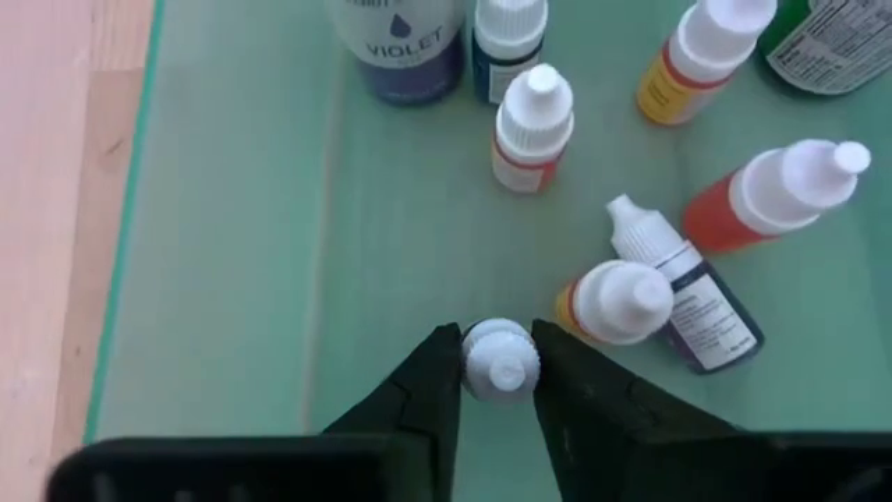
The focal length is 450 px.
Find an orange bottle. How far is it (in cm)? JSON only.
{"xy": [613, 299], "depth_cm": 9.3}
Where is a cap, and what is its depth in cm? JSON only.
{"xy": [501, 350], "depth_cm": 8.7}
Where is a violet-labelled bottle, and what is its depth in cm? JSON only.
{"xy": [406, 43], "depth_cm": 11.2}
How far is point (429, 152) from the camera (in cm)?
14.6
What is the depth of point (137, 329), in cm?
14.1
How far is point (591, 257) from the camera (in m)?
0.137
